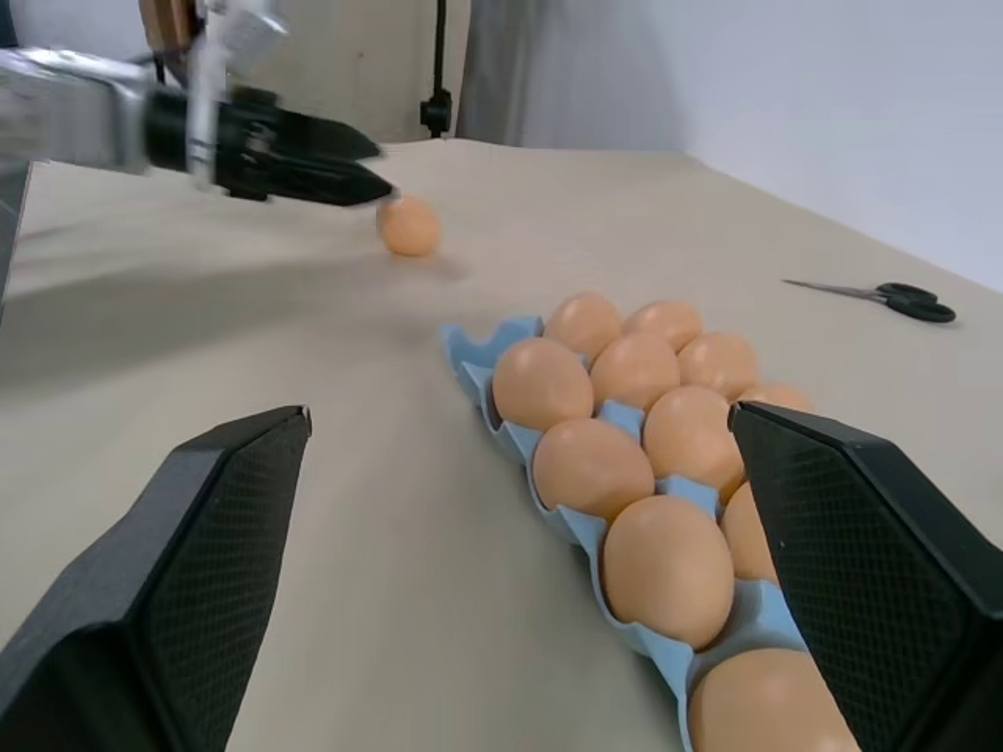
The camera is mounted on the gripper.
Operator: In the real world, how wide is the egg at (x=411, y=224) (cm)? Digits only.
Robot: 4
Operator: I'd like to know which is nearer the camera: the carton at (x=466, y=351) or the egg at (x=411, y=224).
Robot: carton
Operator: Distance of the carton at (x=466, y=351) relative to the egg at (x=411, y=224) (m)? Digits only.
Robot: 0.16
